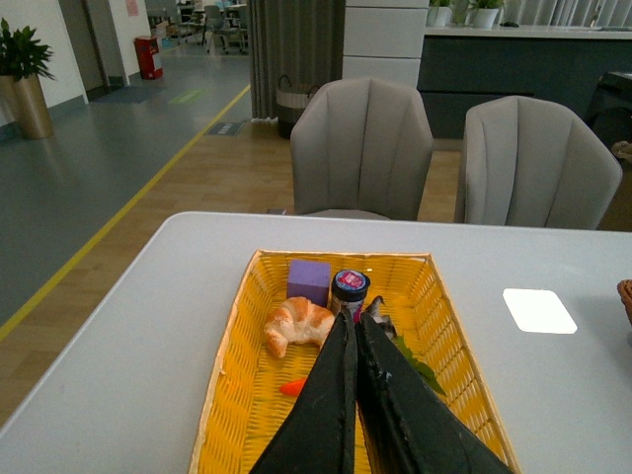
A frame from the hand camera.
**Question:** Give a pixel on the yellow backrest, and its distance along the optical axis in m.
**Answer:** can't see any yellow backrest

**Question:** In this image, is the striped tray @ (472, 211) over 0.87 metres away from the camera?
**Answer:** not in the image

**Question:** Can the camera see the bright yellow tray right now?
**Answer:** yes

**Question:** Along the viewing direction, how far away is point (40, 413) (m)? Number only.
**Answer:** 0.455

